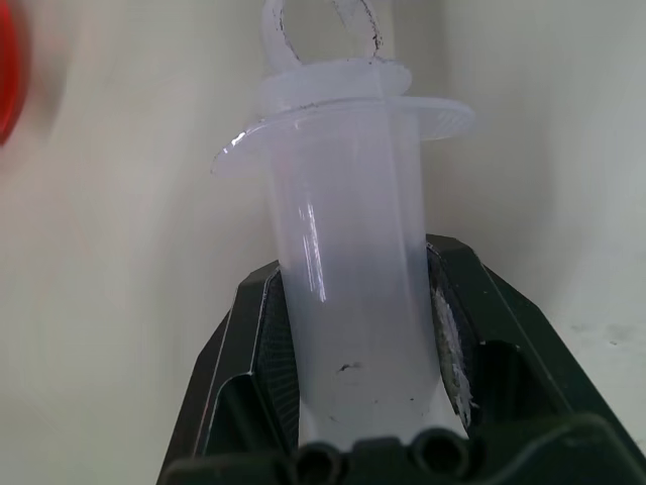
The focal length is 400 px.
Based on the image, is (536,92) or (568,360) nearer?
(568,360)

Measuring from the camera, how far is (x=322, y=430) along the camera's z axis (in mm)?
84

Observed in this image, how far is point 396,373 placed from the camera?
7.9cm

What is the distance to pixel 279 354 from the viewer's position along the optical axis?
7.5 cm

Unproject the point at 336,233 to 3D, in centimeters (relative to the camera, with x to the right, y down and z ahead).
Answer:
(0.4, -0.2, 7.6)

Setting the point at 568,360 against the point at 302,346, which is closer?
the point at 568,360

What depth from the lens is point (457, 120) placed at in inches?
3.40

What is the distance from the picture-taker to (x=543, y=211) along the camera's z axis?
9.1 centimetres

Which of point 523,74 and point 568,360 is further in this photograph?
point 523,74

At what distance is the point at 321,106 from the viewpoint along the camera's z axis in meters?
0.072

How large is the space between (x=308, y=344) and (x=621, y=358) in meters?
0.074

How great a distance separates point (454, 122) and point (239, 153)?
47 millimetres

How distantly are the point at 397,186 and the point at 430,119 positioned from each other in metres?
0.019

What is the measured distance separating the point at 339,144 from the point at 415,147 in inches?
0.66

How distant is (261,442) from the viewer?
0.066 meters

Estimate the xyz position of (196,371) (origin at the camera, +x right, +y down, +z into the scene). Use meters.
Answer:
(-0.020, 0.021, 0.066)

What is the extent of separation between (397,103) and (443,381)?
0.185 feet

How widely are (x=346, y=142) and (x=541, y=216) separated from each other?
0.051m

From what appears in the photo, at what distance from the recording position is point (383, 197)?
0.246ft

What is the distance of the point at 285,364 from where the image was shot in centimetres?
7.8

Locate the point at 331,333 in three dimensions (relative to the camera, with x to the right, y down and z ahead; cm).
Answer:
(0.3, 1.8, 7.9)
